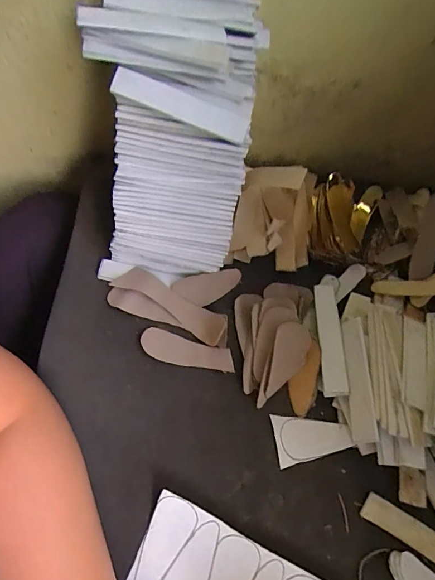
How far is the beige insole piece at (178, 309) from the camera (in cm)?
36.6
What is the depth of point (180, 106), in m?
0.287
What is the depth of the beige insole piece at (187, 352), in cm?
34.9
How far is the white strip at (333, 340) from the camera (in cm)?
35.3
